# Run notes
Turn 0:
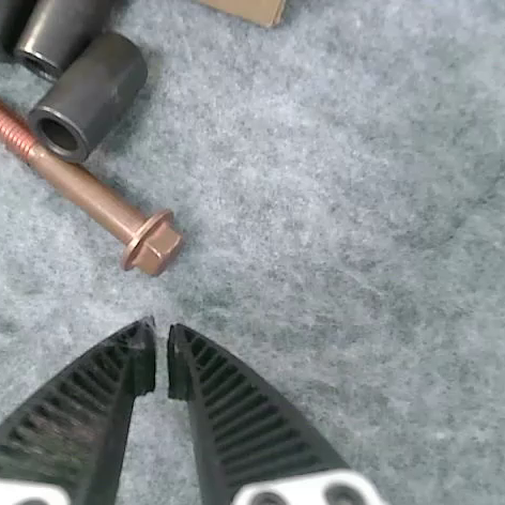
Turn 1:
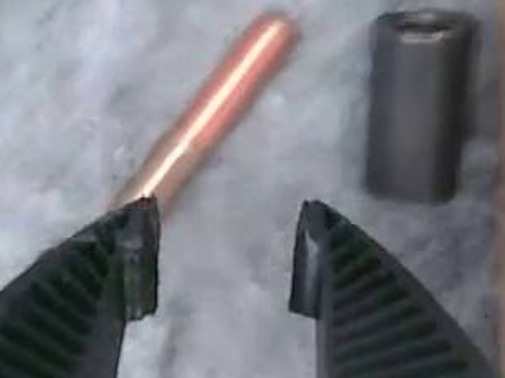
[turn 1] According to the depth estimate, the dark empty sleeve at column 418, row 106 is 5 inches from the camera.
